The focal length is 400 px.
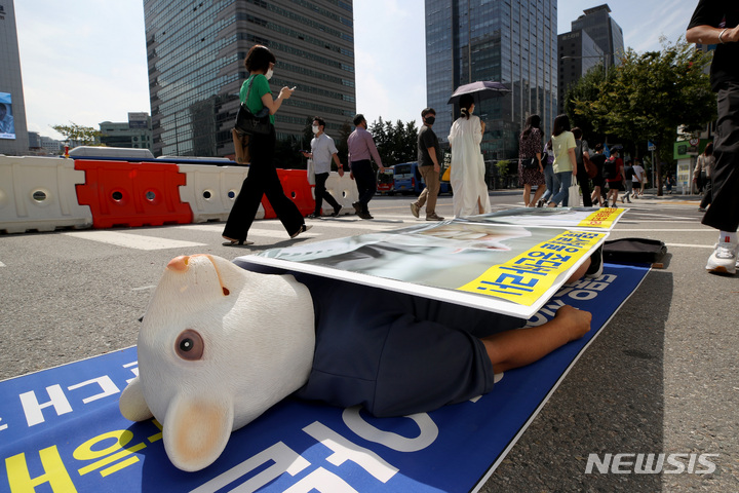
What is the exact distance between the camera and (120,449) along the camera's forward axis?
1.08 m

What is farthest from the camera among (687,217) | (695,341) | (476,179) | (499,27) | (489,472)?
(499,27)

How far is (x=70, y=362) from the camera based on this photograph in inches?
66.1

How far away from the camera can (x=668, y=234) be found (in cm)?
490

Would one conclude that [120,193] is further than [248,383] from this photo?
Yes

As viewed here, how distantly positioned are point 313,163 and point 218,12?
88.4 meters

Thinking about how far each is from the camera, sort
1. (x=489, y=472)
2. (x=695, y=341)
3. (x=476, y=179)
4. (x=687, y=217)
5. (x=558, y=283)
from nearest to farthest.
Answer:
1. (x=489, y=472)
2. (x=558, y=283)
3. (x=695, y=341)
4. (x=476, y=179)
5. (x=687, y=217)

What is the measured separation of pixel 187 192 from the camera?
27.0 ft

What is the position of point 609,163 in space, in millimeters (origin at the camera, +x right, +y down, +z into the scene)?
(6295, -2170, 10461)

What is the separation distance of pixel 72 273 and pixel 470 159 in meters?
5.04

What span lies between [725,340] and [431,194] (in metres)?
5.58

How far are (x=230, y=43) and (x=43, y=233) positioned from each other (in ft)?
270

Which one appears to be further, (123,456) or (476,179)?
(476,179)

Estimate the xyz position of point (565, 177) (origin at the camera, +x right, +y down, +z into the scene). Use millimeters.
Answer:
(3389, -1201, 6902)

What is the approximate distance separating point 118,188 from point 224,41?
83935 mm

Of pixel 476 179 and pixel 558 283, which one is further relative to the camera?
pixel 476 179

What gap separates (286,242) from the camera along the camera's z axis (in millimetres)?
4754

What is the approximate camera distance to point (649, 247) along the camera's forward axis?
327 cm

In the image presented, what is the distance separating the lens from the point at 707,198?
3760 millimetres

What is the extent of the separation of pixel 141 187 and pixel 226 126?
3085 inches

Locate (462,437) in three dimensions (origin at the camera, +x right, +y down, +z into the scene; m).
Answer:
(0.24, 0.50, 1.04)

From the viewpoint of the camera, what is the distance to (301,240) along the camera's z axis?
15.9 feet

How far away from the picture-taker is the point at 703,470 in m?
0.92
